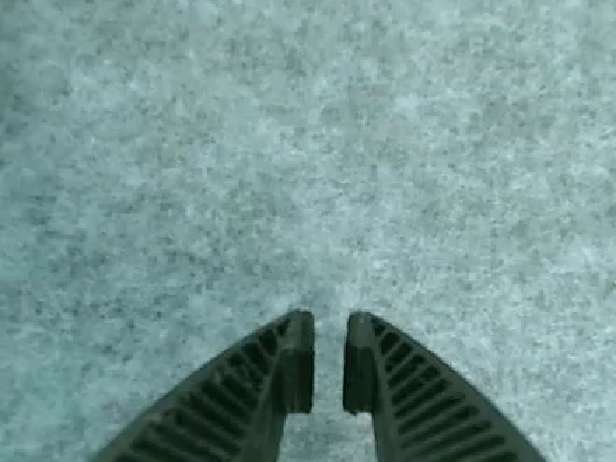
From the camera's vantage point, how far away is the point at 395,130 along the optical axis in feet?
0.45

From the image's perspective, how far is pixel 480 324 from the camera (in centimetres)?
13.4

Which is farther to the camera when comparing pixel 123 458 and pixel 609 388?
pixel 609 388

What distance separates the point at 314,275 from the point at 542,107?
6.3 centimetres

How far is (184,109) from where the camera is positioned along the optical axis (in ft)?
0.46

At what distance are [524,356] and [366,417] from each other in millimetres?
36

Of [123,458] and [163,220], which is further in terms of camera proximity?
[163,220]

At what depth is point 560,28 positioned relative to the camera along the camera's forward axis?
0.14 m

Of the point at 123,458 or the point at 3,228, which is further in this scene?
the point at 3,228

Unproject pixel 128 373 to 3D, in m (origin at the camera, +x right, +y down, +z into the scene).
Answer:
(-0.037, 0.029, 0.135)

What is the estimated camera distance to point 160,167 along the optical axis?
0.458 feet

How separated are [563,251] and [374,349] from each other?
5.4 cm

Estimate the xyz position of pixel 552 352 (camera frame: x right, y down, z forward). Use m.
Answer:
(0.053, 0.026, 0.133)

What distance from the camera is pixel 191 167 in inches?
5.49

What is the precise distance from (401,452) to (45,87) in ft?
0.36

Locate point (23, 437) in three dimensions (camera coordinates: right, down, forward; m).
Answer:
(-0.058, 0.042, 0.135)

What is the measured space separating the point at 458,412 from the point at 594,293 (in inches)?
2.29

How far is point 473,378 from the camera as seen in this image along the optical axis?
134mm

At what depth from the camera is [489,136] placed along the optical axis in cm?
13.8

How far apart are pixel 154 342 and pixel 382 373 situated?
0.06 metres

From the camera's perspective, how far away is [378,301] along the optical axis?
13.5 centimetres
